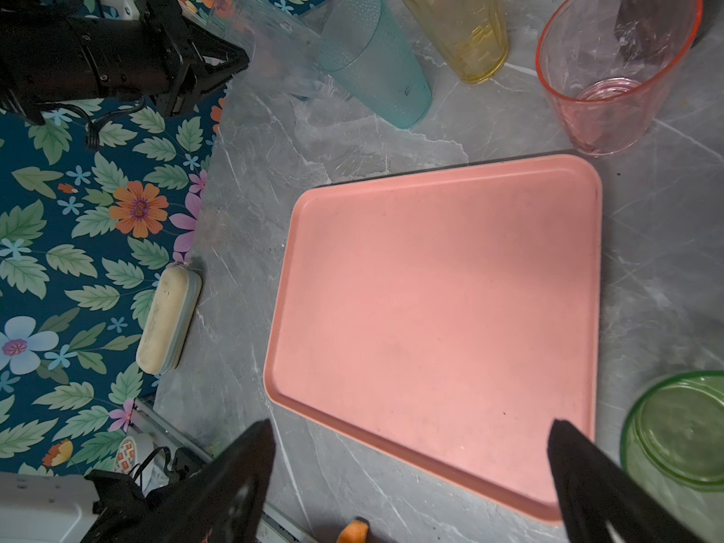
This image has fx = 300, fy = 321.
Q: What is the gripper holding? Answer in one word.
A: Nothing
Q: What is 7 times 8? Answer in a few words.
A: It is 56.
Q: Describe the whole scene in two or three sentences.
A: A flat pink tray lies on a grey marble-patterned surface, with several coloured see-through cups around it. On the left is a dark blue floral pattern with green leaves and bright flowers, along with parts of some robotic equipment. Two dark gripper fingers reach in from the bottom of the view.
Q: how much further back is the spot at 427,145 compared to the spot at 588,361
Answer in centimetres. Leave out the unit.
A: 13.1
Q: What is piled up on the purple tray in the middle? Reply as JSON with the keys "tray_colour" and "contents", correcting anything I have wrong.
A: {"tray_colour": "pink, not purple", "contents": "nothing, the tray is empty"}
